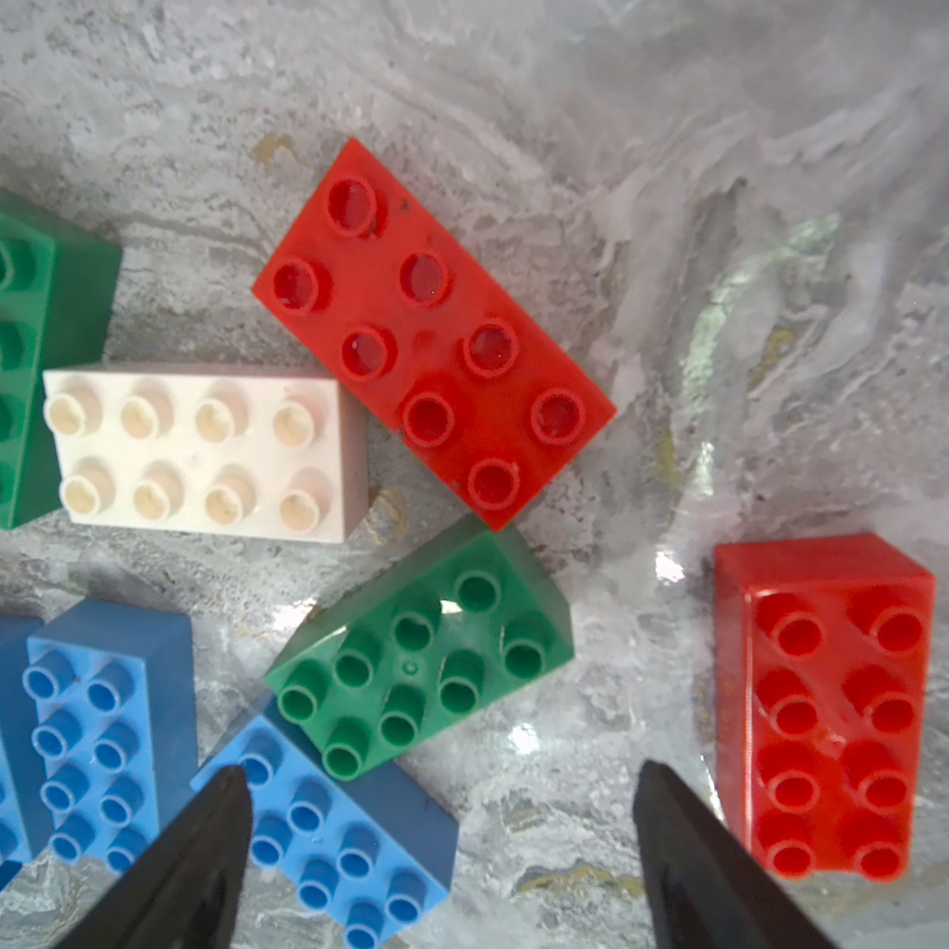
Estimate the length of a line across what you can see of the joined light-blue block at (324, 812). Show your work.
Actual span ~ 6.2 cm
Edges: (233, 728), (429, 909)
Apparent span = sqrt((429 - 233)**2 + (909 - 728)**2) = 267 px
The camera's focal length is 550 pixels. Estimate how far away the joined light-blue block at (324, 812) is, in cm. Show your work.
Depth = focal length * actual span / apparent span = 550 * 6.2 / 267 = 12.8 cm
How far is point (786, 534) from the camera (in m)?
0.118
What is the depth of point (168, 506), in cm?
11.3
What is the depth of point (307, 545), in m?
0.138
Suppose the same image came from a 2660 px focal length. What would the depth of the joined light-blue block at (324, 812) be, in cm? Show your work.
Depth = focal length * actual span / apparent span = 2660 * 6.2 / 267 = 61.8 cm
